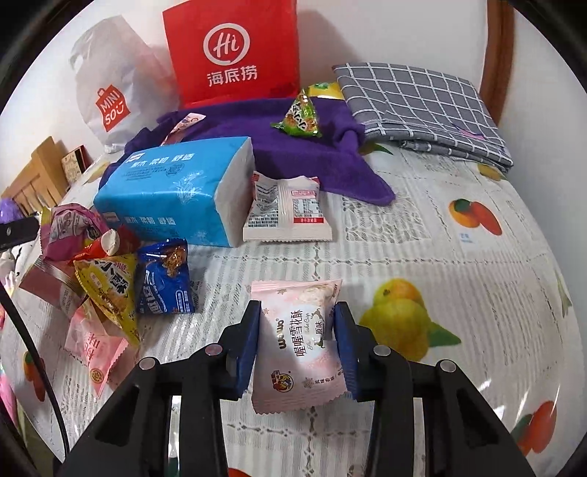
Going straight from the spot at (x=152, y=316) to the pale pink snack packet at (x=298, y=345) covers 11.9 centimetres.
Taking the spot at (x=152, y=316) as the reference, the green triangular snack at (x=298, y=116) is farther away by 11.6 centimetres.
As the crow flies, the folded grey checked cloth at (x=422, y=106) to the white packet at (x=286, y=209) is 34.5 centimetres.
The nearer to the camera, of the blue tissue pack at (x=176, y=191) and the white packet at (x=286, y=209), is the blue tissue pack.
Between the fruit-print tablecloth at (x=459, y=279) and the folded grey checked cloth at (x=422, y=106), the object deeper in the scene is the folded grey checked cloth.
The pale pink snack packet at (x=298, y=345) appears at a camera distance of 9.6 centimetres.
Looking through the camera, the spot at (x=167, y=122) is about 32.4 centimetres away.
